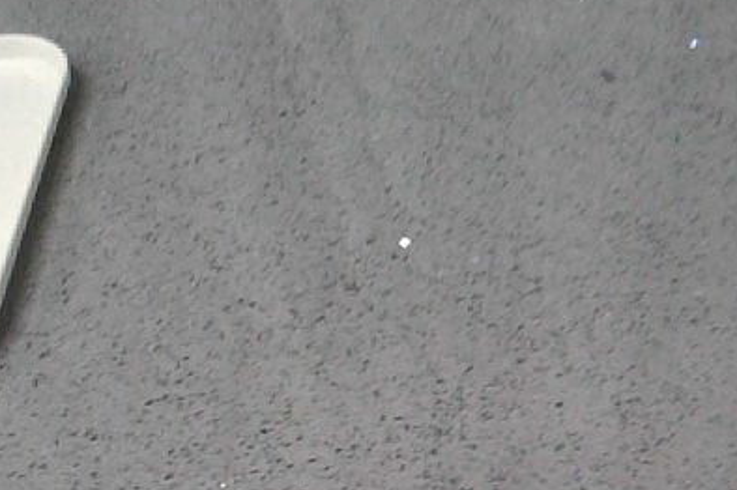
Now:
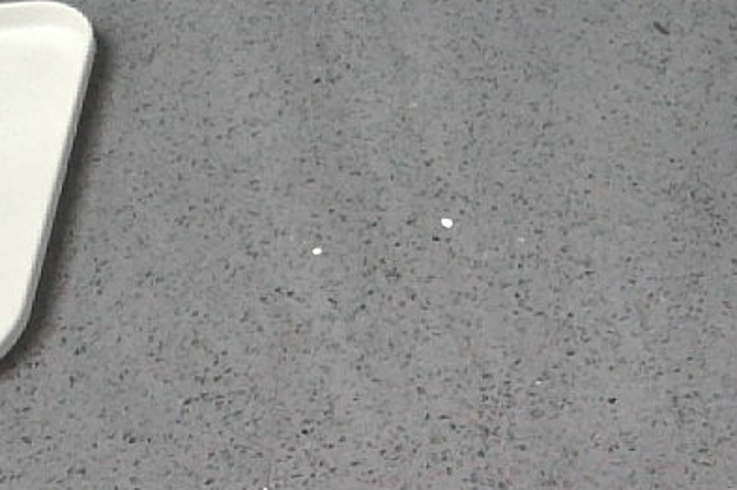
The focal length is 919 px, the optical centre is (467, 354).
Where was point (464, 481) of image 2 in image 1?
[417, 477]
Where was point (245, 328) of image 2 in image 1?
[208, 335]
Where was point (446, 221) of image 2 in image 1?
[403, 241]
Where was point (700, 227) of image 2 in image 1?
[642, 250]
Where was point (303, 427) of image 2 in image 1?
[262, 426]
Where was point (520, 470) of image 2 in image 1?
[471, 467]
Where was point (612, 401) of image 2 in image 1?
[559, 405]
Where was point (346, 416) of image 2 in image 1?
[305, 416]
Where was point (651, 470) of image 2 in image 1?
[595, 468]
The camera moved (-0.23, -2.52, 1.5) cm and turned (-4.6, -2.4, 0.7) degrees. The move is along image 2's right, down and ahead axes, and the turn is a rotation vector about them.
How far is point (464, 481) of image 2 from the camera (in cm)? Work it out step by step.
Same point in image 1: (417, 477)
Lens distortion: small
Without the rotation = (417, 477) rotated by (4.6, 2.4, -0.7) degrees = (457, 403)
Disparity in y = 403 − 481 = -78 px
Pixels from centre = 403 − 354 = 49 px
Depth = (focal length × move down − pixels from centre × move ahead) ÷ disparity = (919 × (-2.52) − 49 × 1.5) ÷ (-78) = (-2315.88 − 73.5) ÷ (-78) = -2389.38 ÷ (-78) = 30.6 cm
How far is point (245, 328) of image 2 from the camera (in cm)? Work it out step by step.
Same point in image 1: (208, 335)
Lens distortion: small
Without the rotation = (208, 335) rotated by (4.6, 2.4, -0.7) degrees = (247, 264)
Disparity in y = 264 − 328 = -64 px
Pixels from centre = 264 − 354 = -90 px
Depth = (focal length × move down − pixels from centre × move ahead) ÷ disparity = (919 × (-2.52) − (-90) × 1.5) ÷ (-64) = (-2315.88 − (-135)) ÷ (-64) = -2180.88 ÷ (-64) = 34.1 cm
